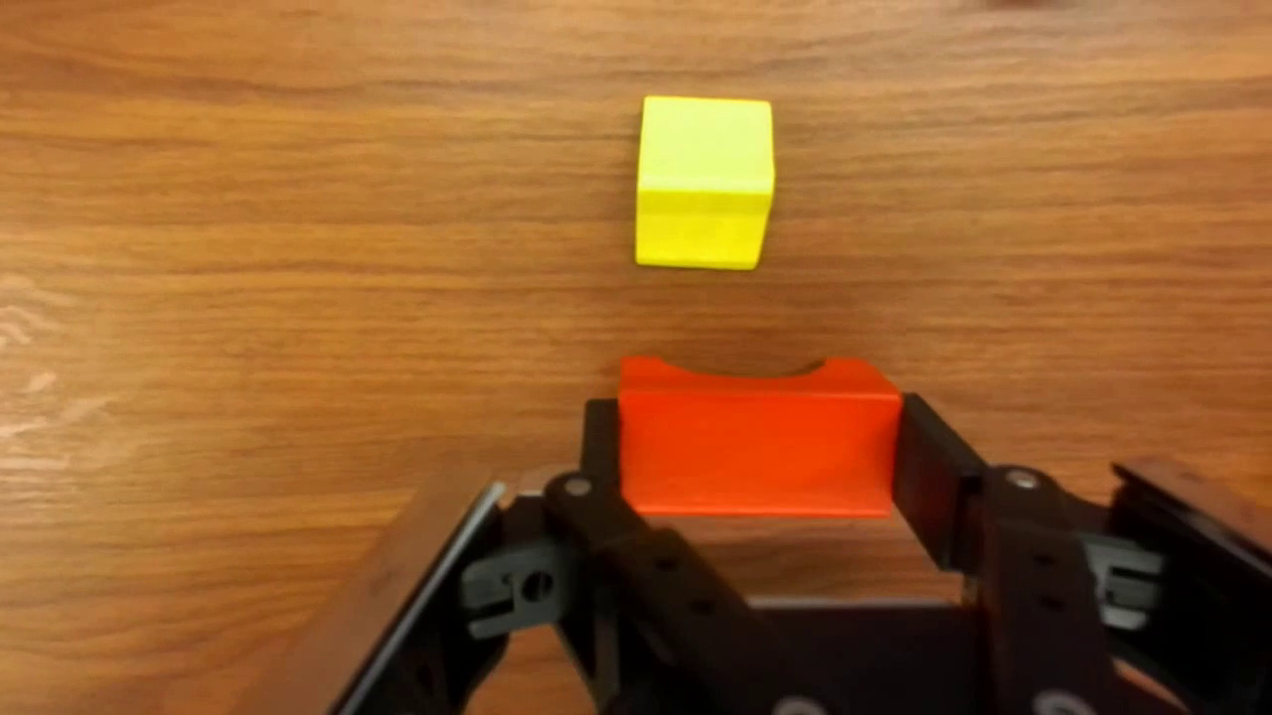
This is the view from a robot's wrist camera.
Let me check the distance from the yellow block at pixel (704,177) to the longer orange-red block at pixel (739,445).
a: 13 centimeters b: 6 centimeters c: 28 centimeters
b
